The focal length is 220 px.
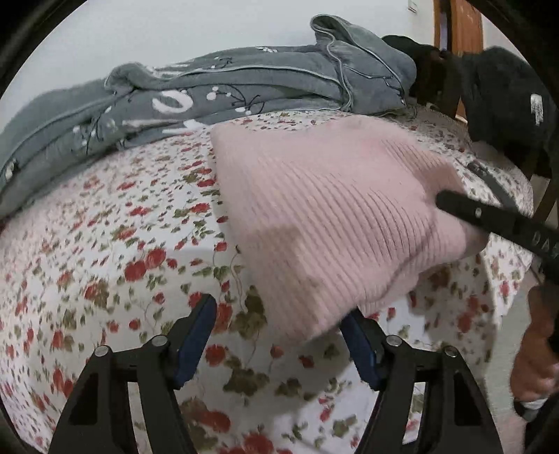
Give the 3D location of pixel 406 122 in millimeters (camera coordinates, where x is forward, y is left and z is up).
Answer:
(486, -397, 364)

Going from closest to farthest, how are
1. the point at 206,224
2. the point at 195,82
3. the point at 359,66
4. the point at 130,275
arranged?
the point at 130,275 → the point at 206,224 → the point at 195,82 → the point at 359,66

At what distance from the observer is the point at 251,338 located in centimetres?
12.0

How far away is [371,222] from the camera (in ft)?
0.318

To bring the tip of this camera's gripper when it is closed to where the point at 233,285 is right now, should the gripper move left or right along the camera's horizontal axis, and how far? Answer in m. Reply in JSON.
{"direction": "left", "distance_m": 0.028}

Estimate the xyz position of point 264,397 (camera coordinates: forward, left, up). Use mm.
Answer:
(104, 7, -92)

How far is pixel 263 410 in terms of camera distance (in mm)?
100

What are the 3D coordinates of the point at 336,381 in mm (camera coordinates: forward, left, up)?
(111, -38, -87)

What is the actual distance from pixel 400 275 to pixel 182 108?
507 mm

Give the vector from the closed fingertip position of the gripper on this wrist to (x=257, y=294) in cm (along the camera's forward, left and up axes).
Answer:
(0.6, 1.1, 0.1)

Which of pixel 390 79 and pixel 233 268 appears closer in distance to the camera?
pixel 233 268

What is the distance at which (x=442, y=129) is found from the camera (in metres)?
0.459

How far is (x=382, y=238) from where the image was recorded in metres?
0.097

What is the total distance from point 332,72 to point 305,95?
0.114 metres

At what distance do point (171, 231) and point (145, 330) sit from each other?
0.302ft

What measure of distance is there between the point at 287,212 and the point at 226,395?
0.366ft

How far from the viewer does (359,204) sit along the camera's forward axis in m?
0.100

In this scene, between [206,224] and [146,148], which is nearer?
[206,224]

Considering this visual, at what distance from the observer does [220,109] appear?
0.421 meters

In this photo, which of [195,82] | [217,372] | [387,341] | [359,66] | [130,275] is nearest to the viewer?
[387,341]

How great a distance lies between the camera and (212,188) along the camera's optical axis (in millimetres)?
237

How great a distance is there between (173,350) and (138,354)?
0.049ft

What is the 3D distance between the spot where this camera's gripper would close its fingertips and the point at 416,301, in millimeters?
108

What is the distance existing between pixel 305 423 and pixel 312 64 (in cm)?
67.2

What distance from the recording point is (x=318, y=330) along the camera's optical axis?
0.089 meters

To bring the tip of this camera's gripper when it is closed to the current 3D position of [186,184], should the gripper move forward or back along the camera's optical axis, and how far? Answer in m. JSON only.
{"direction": "forward", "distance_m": 0.119}
